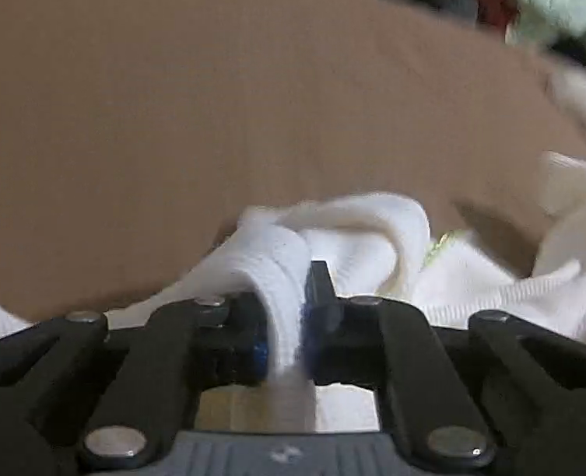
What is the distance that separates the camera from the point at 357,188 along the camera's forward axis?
399 millimetres

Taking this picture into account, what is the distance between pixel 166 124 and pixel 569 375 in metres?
0.332

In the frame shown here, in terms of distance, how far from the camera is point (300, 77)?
493 millimetres

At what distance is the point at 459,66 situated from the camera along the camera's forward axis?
64.8 cm

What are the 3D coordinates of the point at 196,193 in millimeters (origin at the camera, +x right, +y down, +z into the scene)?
(-56, -26, 339)

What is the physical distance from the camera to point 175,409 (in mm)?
74

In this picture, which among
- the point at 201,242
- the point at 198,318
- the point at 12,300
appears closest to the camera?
the point at 198,318

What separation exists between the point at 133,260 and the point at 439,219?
0.217 meters

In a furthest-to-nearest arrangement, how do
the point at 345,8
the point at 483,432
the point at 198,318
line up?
the point at 345,8 > the point at 198,318 > the point at 483,432

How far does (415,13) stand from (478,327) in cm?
74.4

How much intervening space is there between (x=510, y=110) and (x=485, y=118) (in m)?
0.064

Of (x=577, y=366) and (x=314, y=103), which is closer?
(x=577, y=366)

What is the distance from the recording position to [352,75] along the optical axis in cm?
52.8

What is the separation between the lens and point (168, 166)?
13.63 inches

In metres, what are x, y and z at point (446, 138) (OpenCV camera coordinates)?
(0.136, -0.086, 0.500)

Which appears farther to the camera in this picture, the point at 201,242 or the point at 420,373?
the point at 201,242

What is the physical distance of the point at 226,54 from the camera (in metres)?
0.477

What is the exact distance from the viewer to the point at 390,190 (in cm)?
40.9

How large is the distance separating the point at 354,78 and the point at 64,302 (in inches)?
14.23

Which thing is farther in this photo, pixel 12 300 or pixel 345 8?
pixel 345 8

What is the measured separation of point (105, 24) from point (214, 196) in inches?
8.52

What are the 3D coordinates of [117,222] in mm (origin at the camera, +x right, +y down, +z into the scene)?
(-93, -7, 300)

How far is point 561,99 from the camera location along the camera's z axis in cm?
69.3
